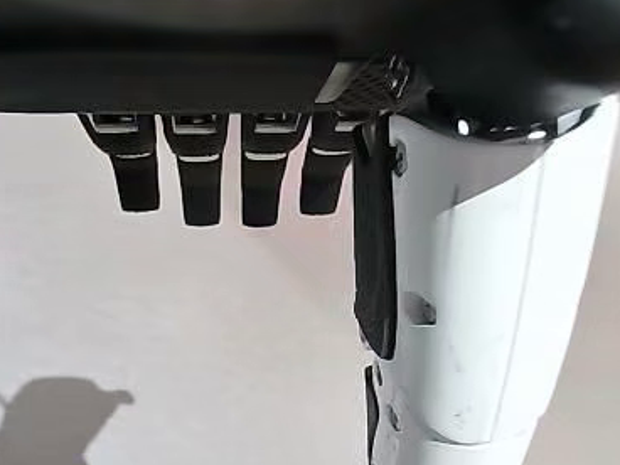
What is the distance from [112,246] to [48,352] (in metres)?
0.145

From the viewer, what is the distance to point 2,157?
60.8 centimetres

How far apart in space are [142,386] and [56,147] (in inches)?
12.33

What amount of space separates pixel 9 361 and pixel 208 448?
0.736 feet

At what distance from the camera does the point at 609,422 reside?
2.840ft

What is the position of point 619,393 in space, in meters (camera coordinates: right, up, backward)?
(0.469, -0.250, -0.907)

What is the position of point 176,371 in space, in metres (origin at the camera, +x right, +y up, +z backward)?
(-0.149, -0.155, -0.590)

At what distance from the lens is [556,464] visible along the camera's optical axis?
2.571ft

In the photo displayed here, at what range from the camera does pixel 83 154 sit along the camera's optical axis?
26.04 inches

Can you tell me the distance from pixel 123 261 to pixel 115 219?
2.20 inches

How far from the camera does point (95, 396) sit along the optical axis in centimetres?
53.6

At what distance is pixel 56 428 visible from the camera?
0.504 m

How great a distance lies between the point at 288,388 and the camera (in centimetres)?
64.6

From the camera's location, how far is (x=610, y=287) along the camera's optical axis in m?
1.024

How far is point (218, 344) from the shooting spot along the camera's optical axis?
24.78 inches

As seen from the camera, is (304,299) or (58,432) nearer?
(58,432)

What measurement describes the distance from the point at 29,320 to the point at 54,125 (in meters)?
0.259

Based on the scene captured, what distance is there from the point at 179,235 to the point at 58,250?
14.7cm

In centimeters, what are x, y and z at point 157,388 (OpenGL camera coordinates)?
(-16.5, -16.9, -57.1)
